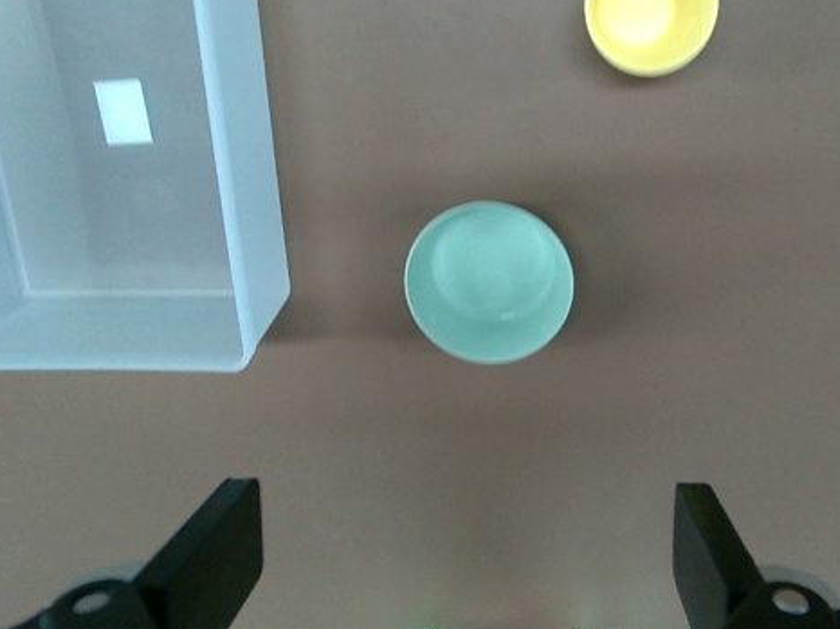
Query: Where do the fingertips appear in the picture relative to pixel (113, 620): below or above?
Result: above
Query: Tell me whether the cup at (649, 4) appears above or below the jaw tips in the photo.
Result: above
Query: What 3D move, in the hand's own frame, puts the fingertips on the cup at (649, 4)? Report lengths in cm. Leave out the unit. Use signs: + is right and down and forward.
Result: 10.3, -18.9, 33.7
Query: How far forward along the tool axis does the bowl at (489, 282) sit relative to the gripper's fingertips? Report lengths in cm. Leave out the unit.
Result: 37.7
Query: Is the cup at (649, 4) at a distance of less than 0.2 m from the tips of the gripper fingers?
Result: no
